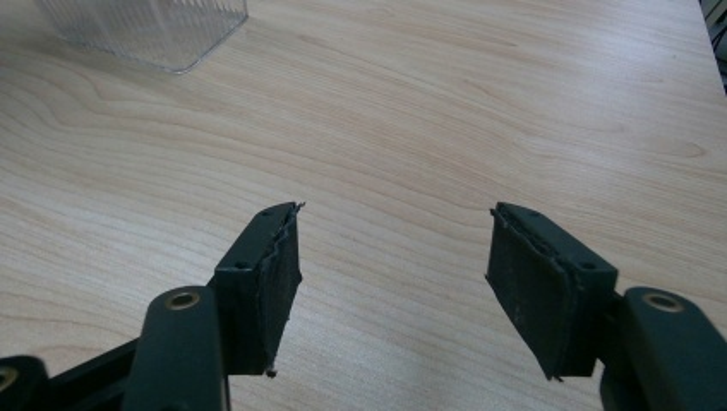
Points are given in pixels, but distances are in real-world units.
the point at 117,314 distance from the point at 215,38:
18 centimetres
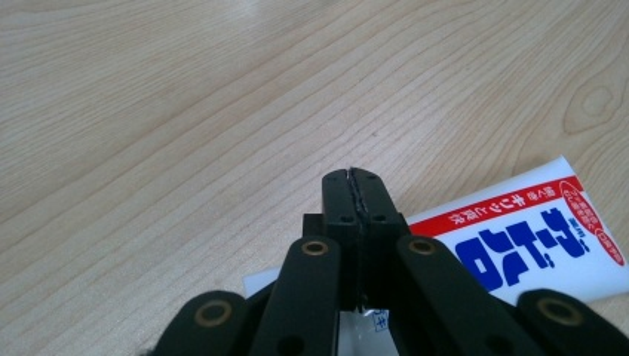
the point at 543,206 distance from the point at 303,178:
10 centimetres
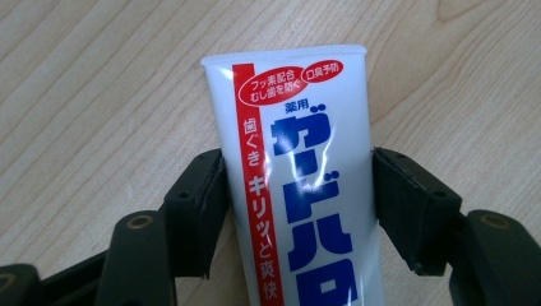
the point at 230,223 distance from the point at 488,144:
11 centimetres
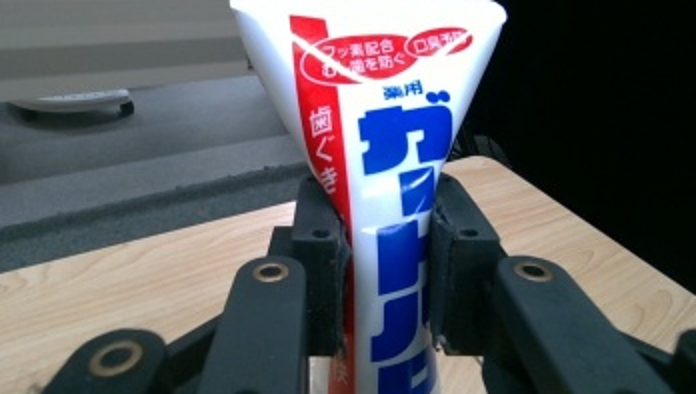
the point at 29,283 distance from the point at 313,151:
33 centimetres
